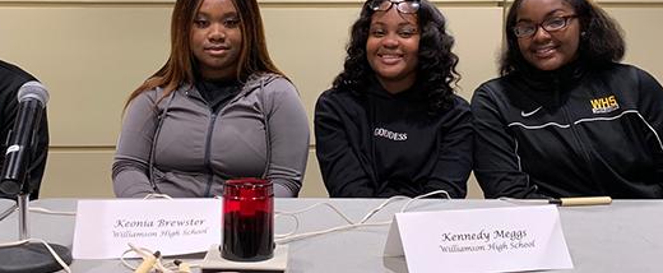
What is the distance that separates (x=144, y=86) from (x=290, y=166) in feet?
1.45

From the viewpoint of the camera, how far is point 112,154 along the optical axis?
2543 mm

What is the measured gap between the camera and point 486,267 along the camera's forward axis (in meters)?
0.98

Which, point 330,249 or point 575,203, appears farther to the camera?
point 575,203

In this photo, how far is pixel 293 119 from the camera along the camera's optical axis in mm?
1796

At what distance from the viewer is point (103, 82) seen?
249cm

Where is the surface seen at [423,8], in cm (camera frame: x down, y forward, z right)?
(-34, 190, 24)

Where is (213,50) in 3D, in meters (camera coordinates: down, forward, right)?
(-0.22, 1.77, -0.30)

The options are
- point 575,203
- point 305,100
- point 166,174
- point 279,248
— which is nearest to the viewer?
point 279,248

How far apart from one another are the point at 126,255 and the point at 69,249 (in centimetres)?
10

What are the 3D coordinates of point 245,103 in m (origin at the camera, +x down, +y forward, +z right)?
(-0.08, 1.77, -0.22)

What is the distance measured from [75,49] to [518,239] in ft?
6.28

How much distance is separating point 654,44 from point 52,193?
7.42ft

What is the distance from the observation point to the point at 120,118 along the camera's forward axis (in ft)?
8.30

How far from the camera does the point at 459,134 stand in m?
1.85

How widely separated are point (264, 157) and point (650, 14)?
163cm

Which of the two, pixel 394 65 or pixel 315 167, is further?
pixel 315 167

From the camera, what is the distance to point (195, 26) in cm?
178

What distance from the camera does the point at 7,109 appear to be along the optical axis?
1.71 metres

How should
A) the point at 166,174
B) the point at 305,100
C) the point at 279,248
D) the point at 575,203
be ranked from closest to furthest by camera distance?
the point at 279,248, the point at 575,203, the point at 166,174, the point at 305,100

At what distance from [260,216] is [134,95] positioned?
1021mm

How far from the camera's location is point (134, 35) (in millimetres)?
2457

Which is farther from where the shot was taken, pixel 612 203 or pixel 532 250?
pixel 612 203
